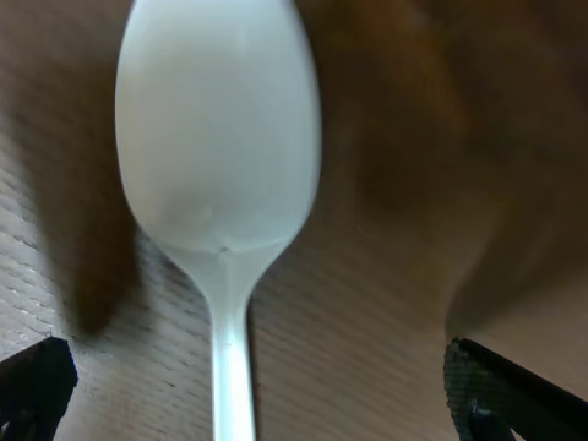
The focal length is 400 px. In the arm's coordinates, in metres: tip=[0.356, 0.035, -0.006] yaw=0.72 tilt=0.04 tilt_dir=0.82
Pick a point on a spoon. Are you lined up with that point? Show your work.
Spoon: pixel (217, 99)
Going straight down, the gripper lands at: (249, 347)
Error right in the picture ≈ -0.005 m
Error up in the picture ≈ 0.061 m
Picture right, in the arm's axes = (cos(yaw), sin(yaw)) = (cos(0.72), sin(0.72)) = (0.752, 0.659)
Picture up, in the arm's axes = (-sin(yaw), cos(yaw)) = (-0.659, 0.752)
Move = error right × picture right + error up × picture up = -0.005 × (0.752, 0.659) + 0.061 × (-0.659, 0.752) = (-0.044, 0.043) m
New position = tip + move = (0.356, 0.035) + (-0.044, 0.043) = (0.312, 0.078) m
Length of the move = √((-0.044)² + 0.043²) = 0.062 m
Lined up (within 0.02 m)? 0.062 ≥ 0.02, so no
